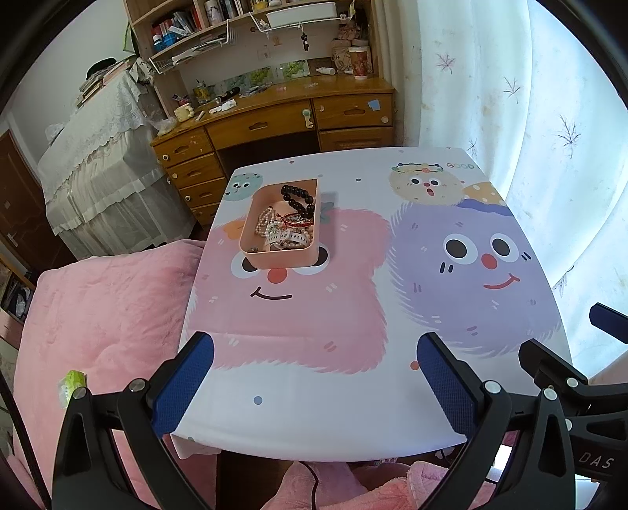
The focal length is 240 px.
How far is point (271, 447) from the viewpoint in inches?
9.56

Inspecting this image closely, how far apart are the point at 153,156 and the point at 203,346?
1.417 meters

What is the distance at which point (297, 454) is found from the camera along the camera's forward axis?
0.233 metres

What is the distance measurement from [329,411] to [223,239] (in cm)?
37.0

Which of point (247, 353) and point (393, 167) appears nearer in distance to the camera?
point (247, 353)

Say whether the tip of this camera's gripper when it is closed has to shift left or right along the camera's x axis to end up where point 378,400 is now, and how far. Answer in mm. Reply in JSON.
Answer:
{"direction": "right", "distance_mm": 81}

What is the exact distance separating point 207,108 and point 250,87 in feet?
1.014

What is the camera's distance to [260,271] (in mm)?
403

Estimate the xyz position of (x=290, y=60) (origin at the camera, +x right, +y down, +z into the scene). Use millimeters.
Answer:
(-127, -1183, 1011)

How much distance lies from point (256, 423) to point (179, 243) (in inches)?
24.88

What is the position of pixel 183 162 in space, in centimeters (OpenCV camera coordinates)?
(-66.3, -53.2, 102.6)

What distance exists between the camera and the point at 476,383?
2.54 inches

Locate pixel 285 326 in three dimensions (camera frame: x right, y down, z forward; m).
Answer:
(-0.039, 0.087, 0.339)

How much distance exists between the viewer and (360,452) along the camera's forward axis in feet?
0.734

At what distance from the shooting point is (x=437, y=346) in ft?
0.298

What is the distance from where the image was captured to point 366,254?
38.7cm

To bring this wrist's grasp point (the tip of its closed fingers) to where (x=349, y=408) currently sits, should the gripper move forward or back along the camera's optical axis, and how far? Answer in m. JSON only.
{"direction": "forward", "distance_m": 0.129}

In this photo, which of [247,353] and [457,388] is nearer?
[457,388]

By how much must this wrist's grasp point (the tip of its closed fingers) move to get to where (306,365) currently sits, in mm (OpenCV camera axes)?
(-8, 97, 171)

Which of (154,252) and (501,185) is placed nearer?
(501,185)

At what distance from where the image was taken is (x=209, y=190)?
1186 mm

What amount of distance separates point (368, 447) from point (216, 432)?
0.669ft

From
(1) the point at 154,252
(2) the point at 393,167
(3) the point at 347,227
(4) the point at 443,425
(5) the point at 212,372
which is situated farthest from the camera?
(1) the point at 154,252

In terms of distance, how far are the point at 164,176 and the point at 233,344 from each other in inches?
49.77

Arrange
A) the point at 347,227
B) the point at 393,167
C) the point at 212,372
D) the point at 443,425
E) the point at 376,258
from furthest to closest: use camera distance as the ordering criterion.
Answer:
the point at 393,167 > the point at 347,227 > the point at 376,258 > the point at 212,372 > the point at 443,425

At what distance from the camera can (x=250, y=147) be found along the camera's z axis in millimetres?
1149

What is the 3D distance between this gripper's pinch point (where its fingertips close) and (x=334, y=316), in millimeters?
211
